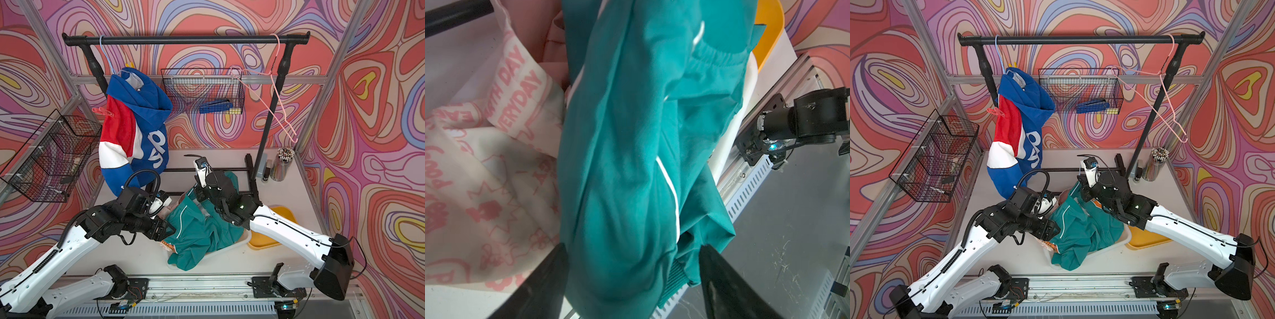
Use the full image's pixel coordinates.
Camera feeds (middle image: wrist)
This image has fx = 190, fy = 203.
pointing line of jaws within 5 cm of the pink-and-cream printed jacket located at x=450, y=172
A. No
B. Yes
A. No
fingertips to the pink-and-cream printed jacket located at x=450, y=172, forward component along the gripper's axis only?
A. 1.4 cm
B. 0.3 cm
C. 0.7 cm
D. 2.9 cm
D. 2.9 cm
